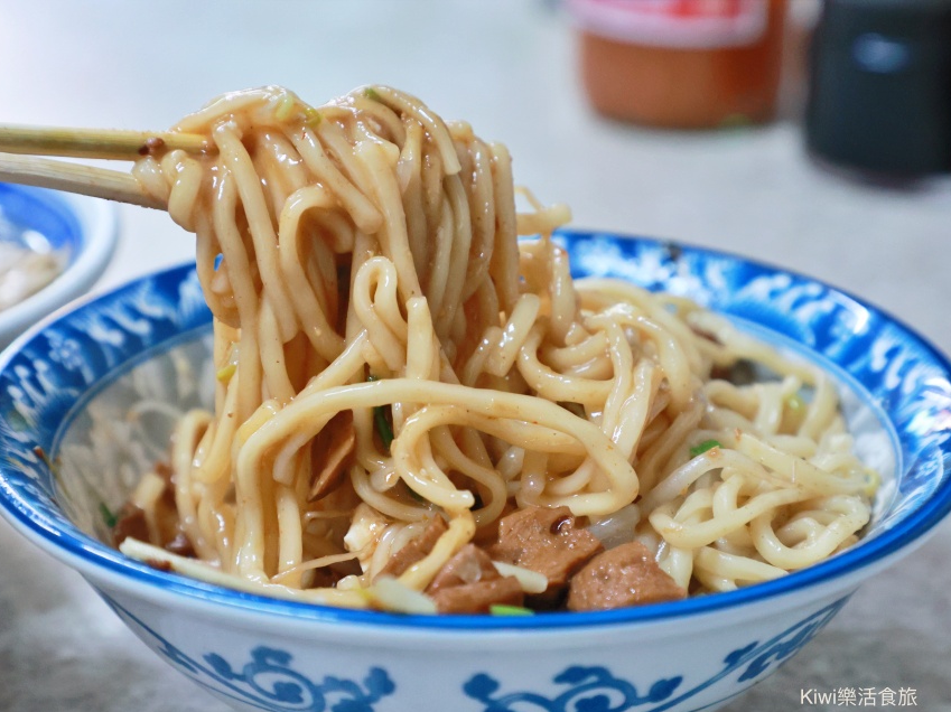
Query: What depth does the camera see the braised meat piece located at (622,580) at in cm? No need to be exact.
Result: 31 centimeters
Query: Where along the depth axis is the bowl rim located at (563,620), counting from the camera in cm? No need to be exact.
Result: 28 centimeters
